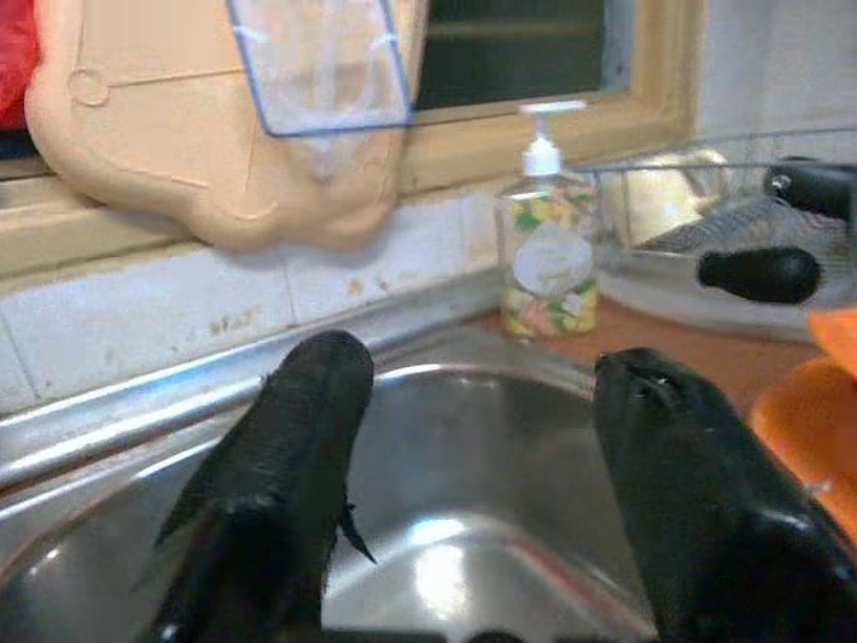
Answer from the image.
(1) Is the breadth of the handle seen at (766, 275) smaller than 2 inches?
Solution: Yes.
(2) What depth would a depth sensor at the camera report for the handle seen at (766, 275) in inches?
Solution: Around 14.8 inches.
